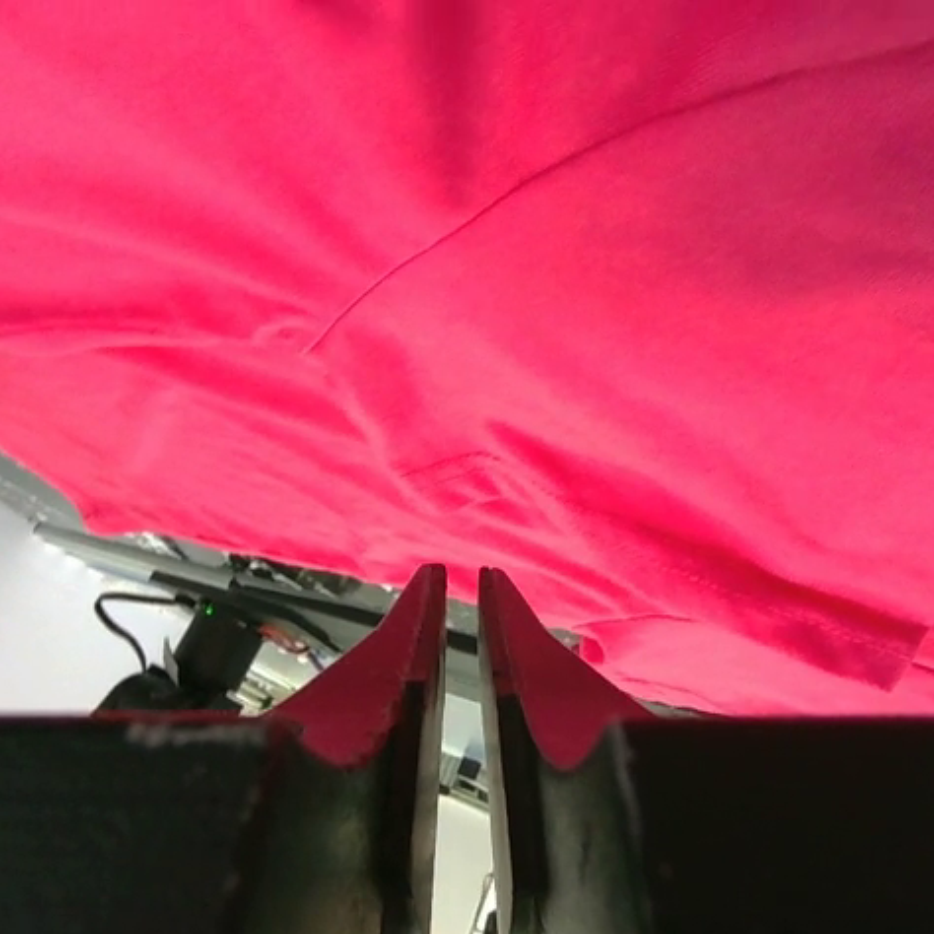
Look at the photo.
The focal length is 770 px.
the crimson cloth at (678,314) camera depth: 13.4 centimetres.
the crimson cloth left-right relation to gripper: Right.
